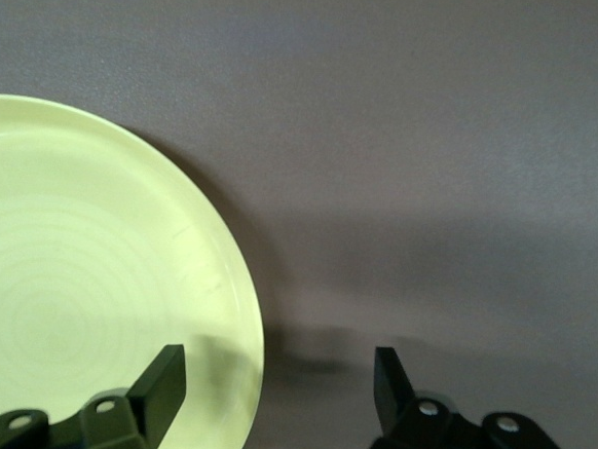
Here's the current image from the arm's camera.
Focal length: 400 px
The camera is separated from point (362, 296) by 16.7 centimetres.
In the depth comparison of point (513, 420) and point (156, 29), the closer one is point (513, 420).
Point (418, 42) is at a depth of 15.4 centimetres.
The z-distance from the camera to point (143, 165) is 15.3 centimetres.
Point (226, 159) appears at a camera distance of 16.1 centimetres.
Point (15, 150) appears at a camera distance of 15.5 centimetres.
